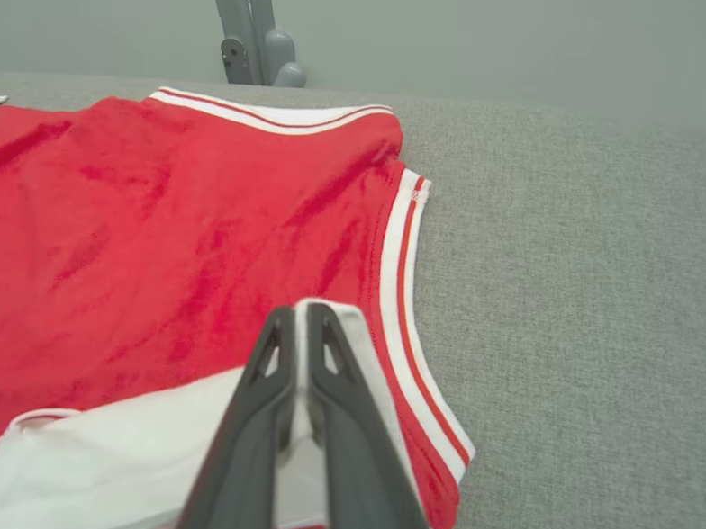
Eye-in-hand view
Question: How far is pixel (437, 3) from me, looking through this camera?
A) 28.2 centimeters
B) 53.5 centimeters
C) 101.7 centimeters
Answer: B)

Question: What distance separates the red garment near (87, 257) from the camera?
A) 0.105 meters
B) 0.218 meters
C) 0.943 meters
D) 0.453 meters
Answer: B)

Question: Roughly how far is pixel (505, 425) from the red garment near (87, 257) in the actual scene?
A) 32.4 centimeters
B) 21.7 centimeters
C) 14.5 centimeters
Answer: B)

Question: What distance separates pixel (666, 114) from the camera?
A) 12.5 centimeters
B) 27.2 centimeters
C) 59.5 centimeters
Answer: C)

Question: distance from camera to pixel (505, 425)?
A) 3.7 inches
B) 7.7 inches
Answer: B)

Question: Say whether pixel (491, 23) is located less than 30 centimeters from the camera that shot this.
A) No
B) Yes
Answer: A)

